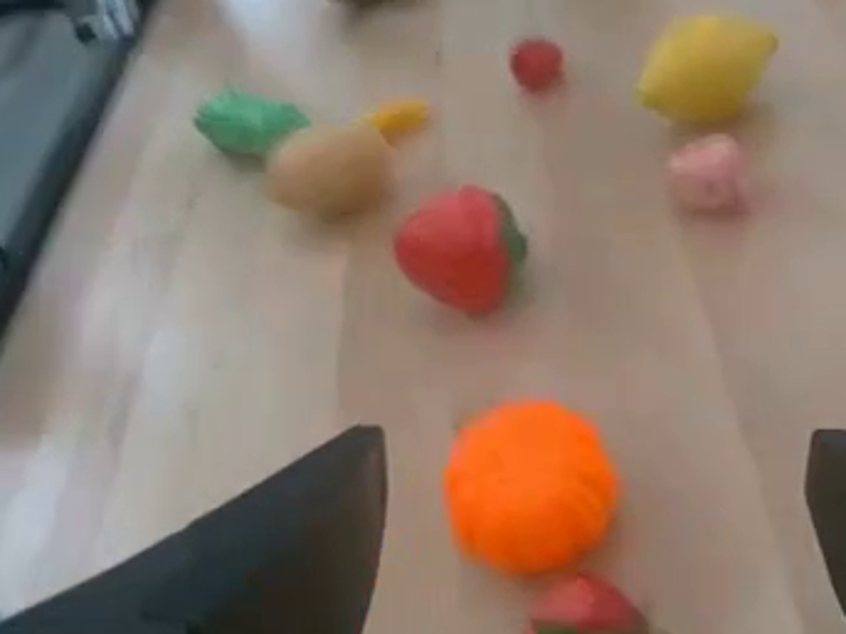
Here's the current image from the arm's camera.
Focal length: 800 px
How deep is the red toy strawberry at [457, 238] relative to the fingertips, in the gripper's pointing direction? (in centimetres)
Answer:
18.5 cm.
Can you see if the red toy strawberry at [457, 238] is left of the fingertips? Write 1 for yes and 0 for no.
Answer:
1
